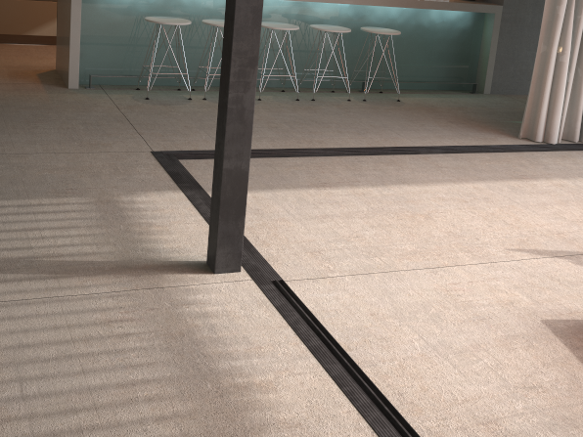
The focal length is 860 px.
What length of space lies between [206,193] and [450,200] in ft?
4.82

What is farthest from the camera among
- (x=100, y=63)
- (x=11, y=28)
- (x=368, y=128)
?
(x=11, y=28)

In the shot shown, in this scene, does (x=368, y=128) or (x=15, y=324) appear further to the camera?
(x=368, y=128)

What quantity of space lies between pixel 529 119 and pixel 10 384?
4965 millimetres

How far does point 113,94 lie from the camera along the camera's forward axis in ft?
23.0

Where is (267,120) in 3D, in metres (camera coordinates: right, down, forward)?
(-0.18, -0.75, 6.63)

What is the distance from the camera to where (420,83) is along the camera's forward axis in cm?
843

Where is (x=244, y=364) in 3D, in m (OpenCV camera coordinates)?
(-0.16, 0.51, 3.15)

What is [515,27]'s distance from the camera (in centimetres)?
843

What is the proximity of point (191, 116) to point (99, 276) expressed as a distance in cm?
297

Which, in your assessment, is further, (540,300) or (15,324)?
(540,300)

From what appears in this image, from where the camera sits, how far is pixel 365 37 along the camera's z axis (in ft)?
26.4

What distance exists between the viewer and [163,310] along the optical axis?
3494mm

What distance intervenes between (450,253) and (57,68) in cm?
459

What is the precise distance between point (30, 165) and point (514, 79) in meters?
5.30

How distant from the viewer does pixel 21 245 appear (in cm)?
398

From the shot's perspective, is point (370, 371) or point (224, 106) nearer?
point (370, 371)

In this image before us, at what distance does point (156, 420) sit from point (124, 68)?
501cm

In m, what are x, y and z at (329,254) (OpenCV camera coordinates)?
(0.18, 0.17, 4.23)

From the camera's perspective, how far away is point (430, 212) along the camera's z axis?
4.96 metres

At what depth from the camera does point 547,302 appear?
3913 millimetres

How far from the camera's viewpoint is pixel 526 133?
6.83m

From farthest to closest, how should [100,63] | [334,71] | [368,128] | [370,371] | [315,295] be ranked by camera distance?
[334,71]
[100,63]
[368,128]
[315,295]
[370,371]
